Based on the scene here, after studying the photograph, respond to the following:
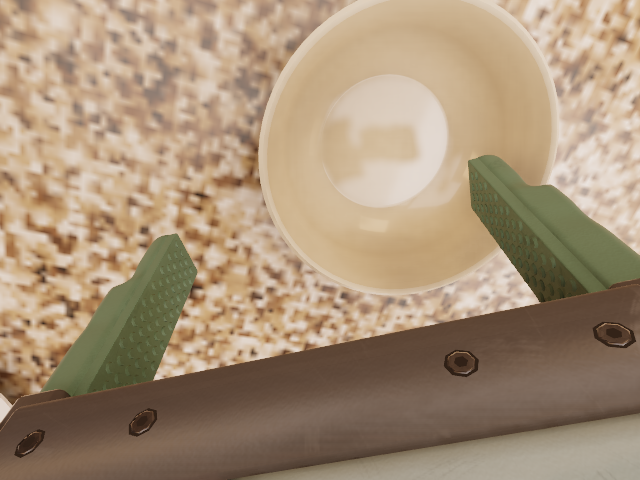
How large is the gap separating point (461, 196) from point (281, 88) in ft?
0.324

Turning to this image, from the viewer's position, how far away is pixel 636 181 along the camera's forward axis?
0.679ft

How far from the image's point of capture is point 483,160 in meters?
0.135

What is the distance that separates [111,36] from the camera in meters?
0.157

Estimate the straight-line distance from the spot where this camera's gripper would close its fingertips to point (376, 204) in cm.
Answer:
4.6

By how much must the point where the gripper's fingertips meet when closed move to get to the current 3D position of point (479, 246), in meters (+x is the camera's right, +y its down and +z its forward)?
(0.066, 0.010, 0.014)

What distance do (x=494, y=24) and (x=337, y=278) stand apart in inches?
4.09

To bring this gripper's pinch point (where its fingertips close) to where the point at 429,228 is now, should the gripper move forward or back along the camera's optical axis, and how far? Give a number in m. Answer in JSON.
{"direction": "forward", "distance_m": 0.033}

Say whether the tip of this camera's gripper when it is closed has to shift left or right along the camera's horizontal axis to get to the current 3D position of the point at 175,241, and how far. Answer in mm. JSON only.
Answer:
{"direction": "left", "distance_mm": 56}

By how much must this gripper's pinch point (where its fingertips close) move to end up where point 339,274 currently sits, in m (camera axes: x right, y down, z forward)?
(0.007, 0.022, 0.007)

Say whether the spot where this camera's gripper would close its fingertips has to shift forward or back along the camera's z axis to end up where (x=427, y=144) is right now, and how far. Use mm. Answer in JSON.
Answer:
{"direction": "forward", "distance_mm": 28}

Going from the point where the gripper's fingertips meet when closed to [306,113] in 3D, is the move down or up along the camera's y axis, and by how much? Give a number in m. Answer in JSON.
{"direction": "up", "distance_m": 0.044}

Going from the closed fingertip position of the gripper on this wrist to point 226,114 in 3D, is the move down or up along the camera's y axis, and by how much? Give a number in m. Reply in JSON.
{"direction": "up", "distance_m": 0.047}

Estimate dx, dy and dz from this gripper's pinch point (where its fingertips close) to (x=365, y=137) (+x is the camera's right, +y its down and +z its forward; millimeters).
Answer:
(19, -38, 23)

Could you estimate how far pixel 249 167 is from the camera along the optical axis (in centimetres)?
18.3

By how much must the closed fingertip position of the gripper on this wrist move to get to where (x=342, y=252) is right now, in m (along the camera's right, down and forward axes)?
(0.009, 0.013, 0.020)

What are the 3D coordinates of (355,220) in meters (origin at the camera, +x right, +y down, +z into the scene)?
(0.017, -0.009, 0.186)

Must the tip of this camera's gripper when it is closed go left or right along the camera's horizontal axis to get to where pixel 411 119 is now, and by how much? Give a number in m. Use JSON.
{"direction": "right", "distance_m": 0.039}

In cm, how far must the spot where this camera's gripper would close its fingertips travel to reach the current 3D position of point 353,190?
3.9

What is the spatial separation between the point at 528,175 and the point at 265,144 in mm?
103
